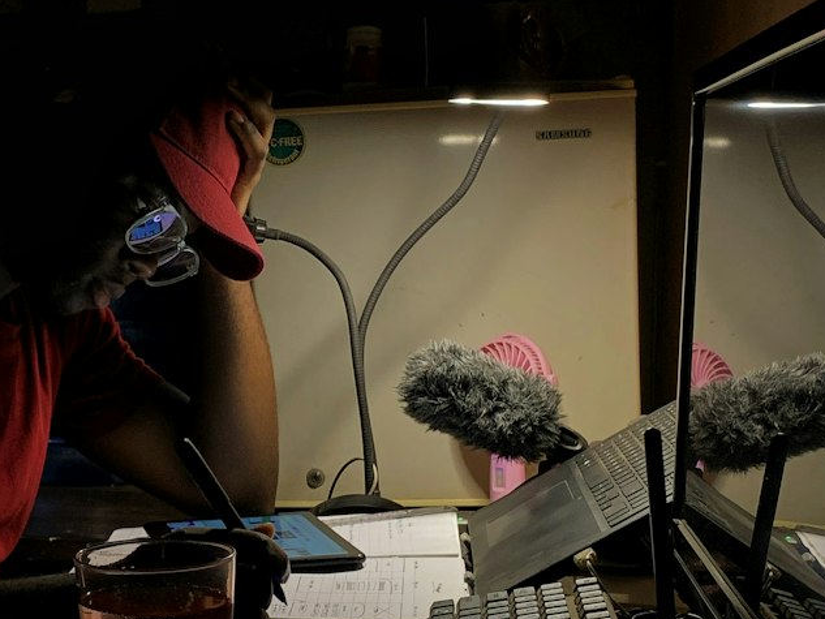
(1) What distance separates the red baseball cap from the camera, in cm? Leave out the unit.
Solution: 163
